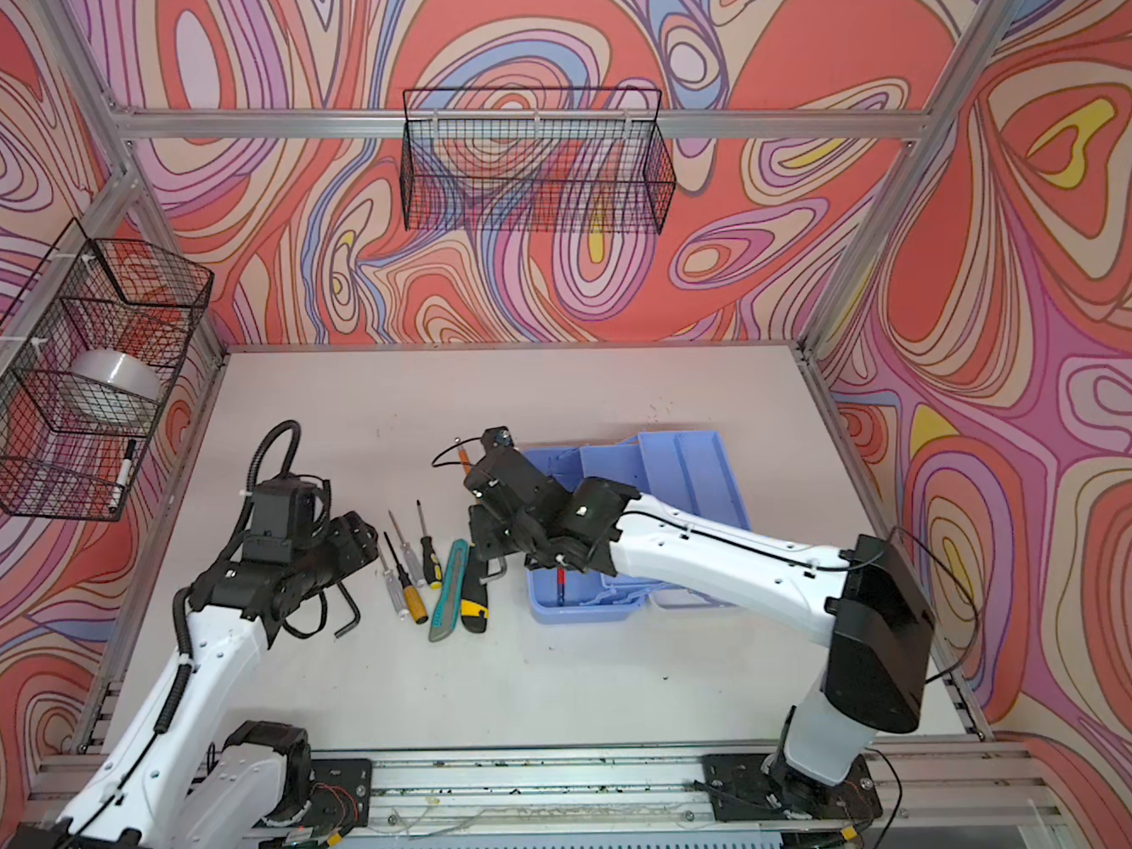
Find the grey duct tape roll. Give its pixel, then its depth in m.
(125, 370), 0.752 m
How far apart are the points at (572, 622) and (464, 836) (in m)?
0.293
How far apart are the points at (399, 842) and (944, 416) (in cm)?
93.4
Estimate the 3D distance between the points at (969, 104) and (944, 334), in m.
0.321
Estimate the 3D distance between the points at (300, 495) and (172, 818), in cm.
28.5
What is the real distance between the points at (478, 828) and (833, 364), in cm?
103.0
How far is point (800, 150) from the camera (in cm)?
99.3
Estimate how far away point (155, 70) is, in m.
0.875
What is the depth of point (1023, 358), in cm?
78.3
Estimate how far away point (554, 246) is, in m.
1.125
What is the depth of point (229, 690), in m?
0.512
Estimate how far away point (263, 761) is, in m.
0.615
